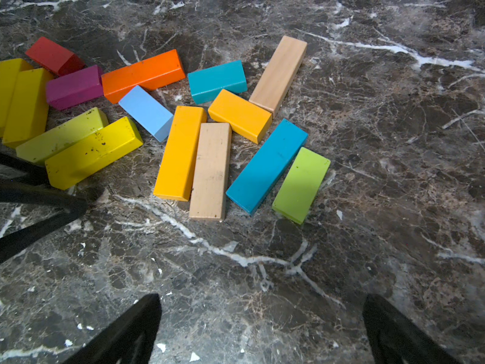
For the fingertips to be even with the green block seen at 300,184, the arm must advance 10.1 cm.
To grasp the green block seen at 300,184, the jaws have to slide right.
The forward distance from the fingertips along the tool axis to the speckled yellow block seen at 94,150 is 13.5 cm.
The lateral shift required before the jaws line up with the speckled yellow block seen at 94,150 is 16.7 cm left.
